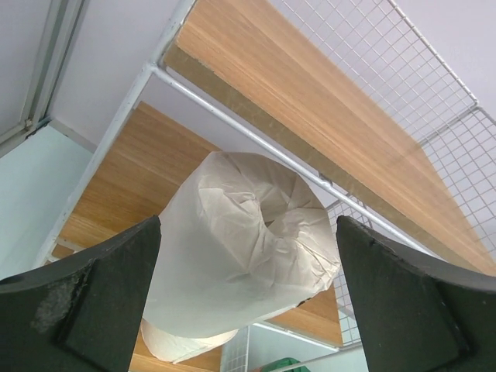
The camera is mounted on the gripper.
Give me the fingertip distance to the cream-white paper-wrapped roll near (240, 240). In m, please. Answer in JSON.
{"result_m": 0.012}
